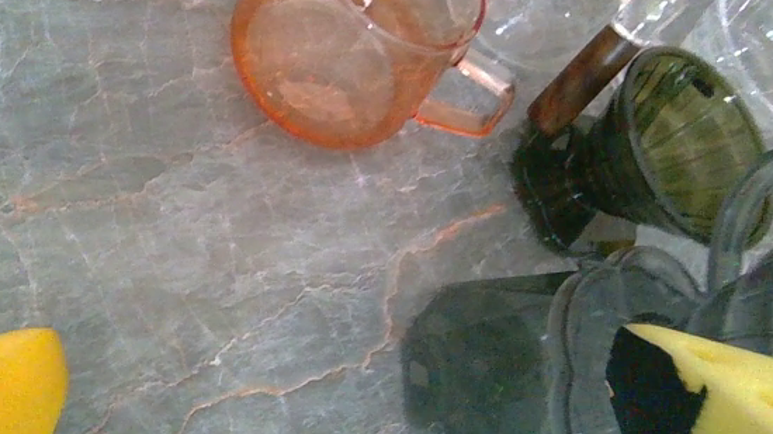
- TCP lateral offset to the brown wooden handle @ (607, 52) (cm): right by 13
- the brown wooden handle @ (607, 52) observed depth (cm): 27
